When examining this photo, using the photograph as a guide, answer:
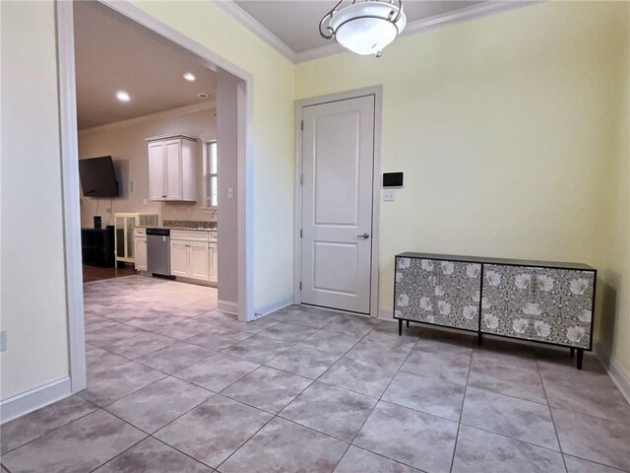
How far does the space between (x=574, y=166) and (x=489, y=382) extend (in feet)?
5.90

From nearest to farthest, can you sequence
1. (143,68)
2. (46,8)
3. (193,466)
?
(193,466), (46,8), (143,68)

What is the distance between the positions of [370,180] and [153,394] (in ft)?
8.50

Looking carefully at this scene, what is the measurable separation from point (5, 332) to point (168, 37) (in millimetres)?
2107

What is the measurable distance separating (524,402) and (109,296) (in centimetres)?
456

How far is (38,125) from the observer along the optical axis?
173 cm

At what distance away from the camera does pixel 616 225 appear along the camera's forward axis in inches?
91.3

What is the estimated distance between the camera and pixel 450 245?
303 cm

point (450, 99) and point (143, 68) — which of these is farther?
point (143, 68)

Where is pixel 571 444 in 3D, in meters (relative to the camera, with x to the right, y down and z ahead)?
(1.21, 0.98, 1.54)

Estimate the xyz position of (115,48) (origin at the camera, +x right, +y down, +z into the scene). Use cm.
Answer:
(-215, -202, 351)

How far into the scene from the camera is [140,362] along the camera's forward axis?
2.37 m

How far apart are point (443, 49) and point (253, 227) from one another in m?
2.44

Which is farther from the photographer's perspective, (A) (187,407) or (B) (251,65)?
(B) (251,65)

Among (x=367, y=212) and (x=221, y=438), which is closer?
(x=221, y=438)

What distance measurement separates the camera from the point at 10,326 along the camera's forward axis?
1.67 metres

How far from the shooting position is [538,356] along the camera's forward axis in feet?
8.34

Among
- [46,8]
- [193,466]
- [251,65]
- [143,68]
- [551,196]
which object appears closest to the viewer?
[193,466]

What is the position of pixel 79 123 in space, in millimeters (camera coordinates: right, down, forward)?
(-4879, -2333, 6727)

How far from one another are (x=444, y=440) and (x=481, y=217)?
1955 mm

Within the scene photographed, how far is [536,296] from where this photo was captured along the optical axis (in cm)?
239

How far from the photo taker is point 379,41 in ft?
6.25

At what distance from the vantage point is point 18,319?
1696mm
